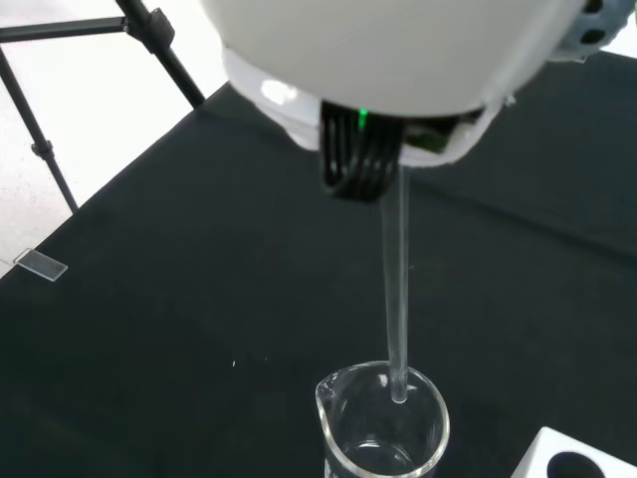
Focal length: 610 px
What depth does the camera see pixel <275, 391> at?
A. 440 millimetres
B. 313 millimetres
=> A
How far into the scene is pixel <596, 264>, counting from the camera?
A. 519 millimetres
B. 1122 millimetres
C. 111 millimetres
D. 240 millimetres
=> A
Pixel <357, 240> or pixel <86, 153>, farther from camera?
A. pixel <86, 153>
B. pixel <357, 240>
=> A
How far back from the lens is pixel <142, 103>?
A. 3607 millimetres
B. 2261 millimetres
C. 1417 millimetres
D. 888 millimetres
=> C
